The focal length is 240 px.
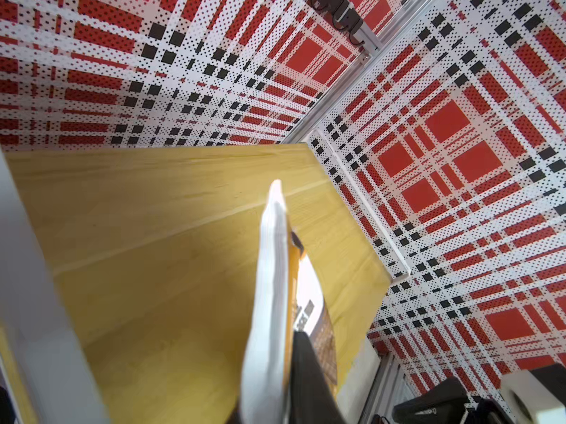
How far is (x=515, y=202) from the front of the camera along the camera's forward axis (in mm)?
536

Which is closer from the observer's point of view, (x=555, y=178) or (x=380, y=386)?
(x=555, y=178)

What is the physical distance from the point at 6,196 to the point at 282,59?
531mm

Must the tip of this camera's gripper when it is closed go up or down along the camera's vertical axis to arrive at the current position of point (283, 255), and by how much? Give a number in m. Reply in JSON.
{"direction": "up", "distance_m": 0.034}

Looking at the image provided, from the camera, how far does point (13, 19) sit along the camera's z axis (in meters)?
0.253

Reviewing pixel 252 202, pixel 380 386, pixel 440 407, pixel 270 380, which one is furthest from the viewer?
pixel 380 386

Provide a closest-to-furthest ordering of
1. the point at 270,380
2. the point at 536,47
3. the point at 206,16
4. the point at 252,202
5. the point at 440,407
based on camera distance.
the point at 270,380, the point at 252,202, the point at 440,407, the point at 206,16, the point at 536,47

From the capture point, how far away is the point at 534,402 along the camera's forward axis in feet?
0.581

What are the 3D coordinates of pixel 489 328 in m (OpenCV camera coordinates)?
(0.529, 0.279, 0.611)

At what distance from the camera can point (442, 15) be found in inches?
21.50

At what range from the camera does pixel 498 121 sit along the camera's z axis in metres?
0.525

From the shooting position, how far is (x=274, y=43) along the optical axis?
1.516ft

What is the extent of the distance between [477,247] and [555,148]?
0.803 feet

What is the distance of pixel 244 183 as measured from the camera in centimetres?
19.2

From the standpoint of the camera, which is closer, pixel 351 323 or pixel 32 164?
pixel 32 164

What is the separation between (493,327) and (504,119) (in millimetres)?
476

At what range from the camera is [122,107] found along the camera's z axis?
1.373ft

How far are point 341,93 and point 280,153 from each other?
54.3 centimetres

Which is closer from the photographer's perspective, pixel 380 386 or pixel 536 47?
pixel 536 47

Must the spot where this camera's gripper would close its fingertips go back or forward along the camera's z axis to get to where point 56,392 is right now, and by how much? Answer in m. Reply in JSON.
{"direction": "back", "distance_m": 0.028}

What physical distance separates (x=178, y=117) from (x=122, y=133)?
0.108 metres

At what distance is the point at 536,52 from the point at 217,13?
61.9 centimetres

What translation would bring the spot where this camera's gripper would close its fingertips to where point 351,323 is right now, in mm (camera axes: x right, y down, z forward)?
(57, 37, 103)

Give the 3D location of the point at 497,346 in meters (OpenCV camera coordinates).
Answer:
(0.548, 0.320, 0.609)

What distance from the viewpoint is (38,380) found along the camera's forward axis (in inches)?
2.61

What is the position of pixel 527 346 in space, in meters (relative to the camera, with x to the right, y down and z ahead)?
(0.589, 0.304, 0.574)

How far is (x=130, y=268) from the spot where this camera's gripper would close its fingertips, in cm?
7.6
